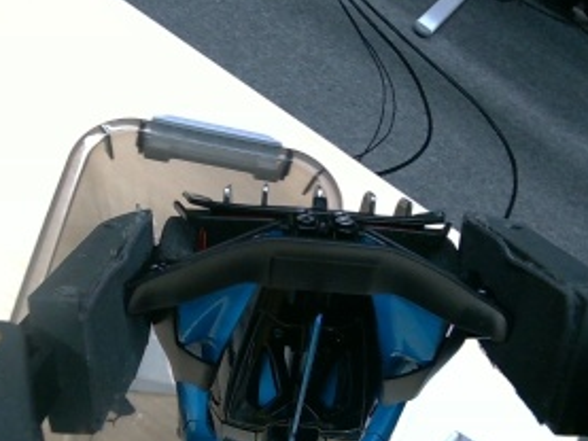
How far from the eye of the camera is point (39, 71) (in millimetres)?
414

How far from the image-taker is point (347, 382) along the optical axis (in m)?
0.09

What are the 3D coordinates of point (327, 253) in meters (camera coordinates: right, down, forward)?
(0.005, 0.005, 0.075)

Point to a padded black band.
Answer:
[310,274]

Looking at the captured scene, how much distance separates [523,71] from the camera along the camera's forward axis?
1.64 metres

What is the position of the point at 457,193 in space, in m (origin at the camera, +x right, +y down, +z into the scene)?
(0.451, -0.074, 1.306)

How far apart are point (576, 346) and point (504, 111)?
63.92 inches

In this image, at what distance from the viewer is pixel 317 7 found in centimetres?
150.0

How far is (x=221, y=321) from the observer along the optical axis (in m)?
0.09

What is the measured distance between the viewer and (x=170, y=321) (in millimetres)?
85

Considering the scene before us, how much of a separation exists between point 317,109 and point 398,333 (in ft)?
4.14

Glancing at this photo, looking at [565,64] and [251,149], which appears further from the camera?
[565,64]

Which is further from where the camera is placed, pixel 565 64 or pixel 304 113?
pixel 565 64

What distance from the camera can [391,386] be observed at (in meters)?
0.09

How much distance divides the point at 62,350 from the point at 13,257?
0.33 meters

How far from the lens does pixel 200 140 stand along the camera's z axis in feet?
0.92

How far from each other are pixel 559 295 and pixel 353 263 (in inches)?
1.20

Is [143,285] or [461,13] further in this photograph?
[461,13]
